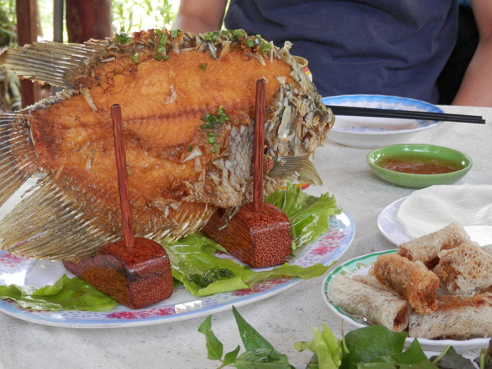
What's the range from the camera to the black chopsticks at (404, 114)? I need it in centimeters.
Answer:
around 97.0 centimeters
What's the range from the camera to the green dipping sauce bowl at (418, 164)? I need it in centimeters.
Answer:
around 97.6 centimeters
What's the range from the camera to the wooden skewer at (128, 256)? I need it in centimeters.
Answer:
around 70.3 centimeters
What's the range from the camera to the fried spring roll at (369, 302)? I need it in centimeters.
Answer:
around 65.3 centimeters
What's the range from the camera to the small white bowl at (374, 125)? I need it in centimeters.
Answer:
around 107.3 centimeters
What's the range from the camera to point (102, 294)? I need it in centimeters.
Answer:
around 72.6 centimeters
